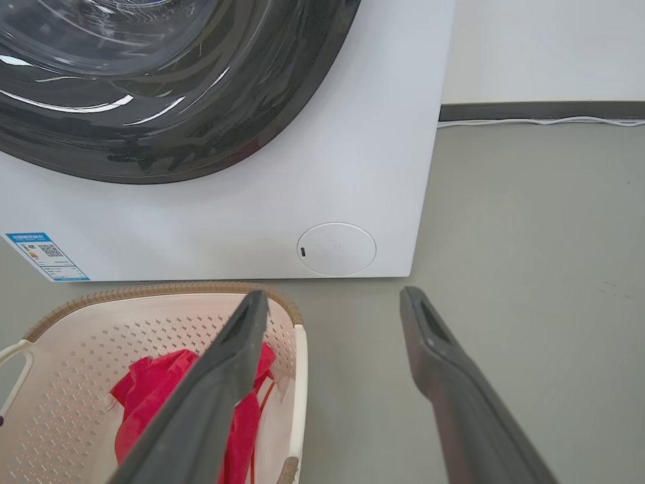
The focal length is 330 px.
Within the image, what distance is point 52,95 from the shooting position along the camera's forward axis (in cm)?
32.3

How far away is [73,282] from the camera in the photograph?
58.5 centimetres

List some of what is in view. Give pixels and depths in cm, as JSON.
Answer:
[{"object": "pale wall", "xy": [604, 47], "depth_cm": 72.9}, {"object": "white washing machine", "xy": [336, 167], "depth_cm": 38.9}]

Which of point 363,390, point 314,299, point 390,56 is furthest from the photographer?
point 314,299

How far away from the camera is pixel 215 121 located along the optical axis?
0.333 meters

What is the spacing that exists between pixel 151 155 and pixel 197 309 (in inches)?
6.82

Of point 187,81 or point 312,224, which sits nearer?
point 187,81

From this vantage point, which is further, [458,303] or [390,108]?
[458,303]

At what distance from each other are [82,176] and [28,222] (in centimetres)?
17.9

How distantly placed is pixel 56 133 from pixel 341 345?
408 mm

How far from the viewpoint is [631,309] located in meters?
0.458

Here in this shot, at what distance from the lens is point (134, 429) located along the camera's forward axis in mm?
350

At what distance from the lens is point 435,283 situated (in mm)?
523

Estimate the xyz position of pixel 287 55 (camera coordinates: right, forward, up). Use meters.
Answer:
(-0.030, 0.297, 0.160)

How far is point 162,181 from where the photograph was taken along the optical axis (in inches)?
14.72

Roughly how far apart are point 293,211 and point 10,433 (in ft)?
1.220

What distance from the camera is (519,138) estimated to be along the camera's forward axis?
816mm

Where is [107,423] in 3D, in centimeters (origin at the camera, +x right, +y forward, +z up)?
(-26.7, 39.1, -22.5)
